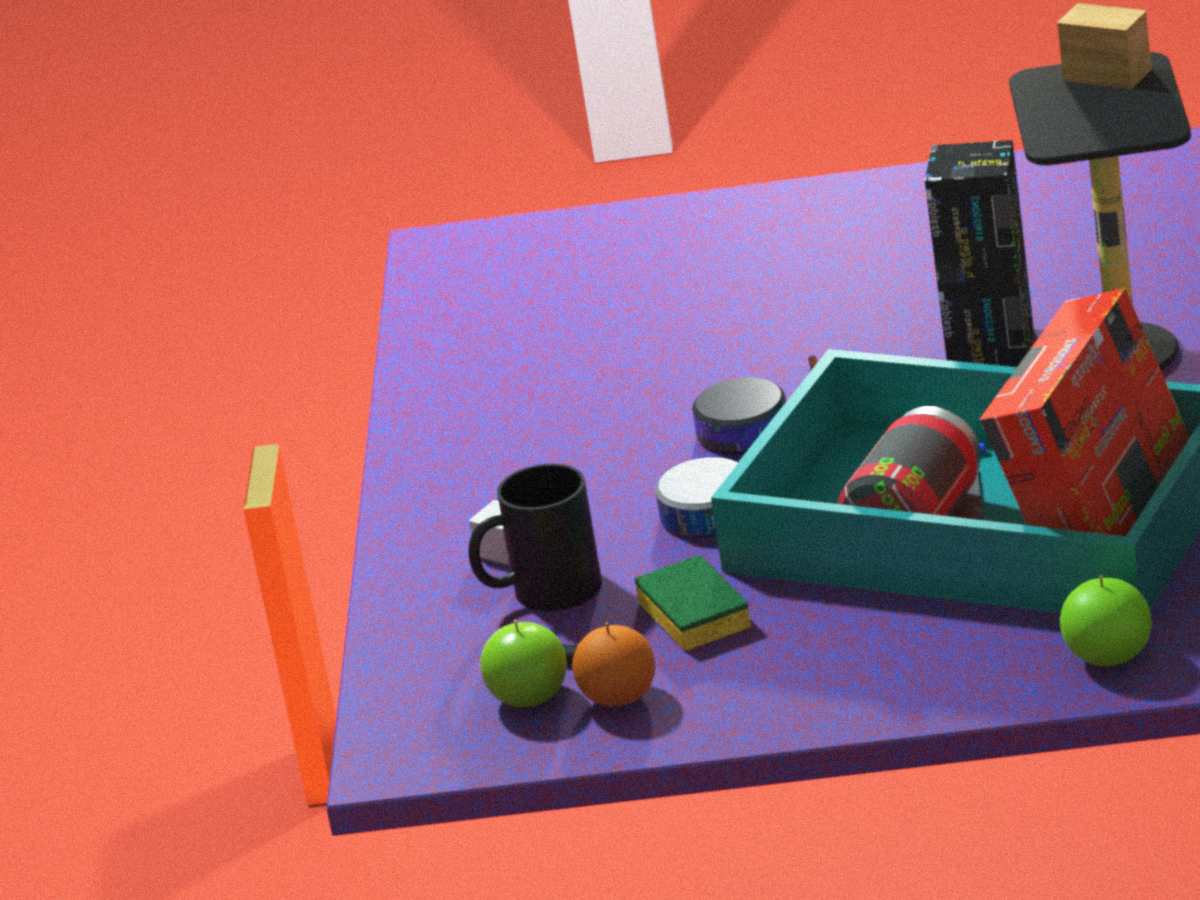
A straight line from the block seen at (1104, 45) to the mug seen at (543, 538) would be 0.67 metres long.
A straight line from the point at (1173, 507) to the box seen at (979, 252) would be 0.40 metres long.
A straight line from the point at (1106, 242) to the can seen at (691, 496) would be 0.45 metres long.
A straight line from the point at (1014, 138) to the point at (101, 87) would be 1.55 metres long.
